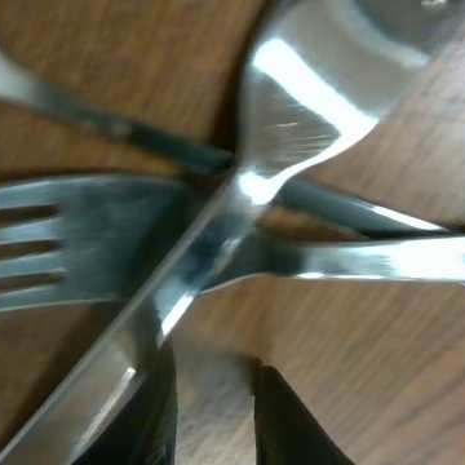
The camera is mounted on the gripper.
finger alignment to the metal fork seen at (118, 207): Left: 1.8 cm / up: 4.2 cm
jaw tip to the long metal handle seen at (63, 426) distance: 3.7 cm
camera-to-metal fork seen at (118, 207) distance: 8.0 cm
